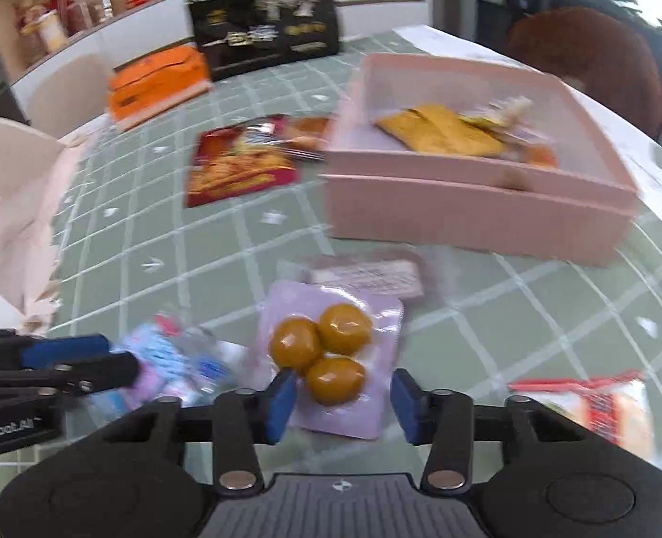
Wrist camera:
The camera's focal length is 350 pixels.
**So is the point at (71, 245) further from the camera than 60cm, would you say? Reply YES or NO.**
NO

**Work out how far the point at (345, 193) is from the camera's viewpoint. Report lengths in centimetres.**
20.5cm from the camera.

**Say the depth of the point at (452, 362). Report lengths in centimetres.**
17.1cm.

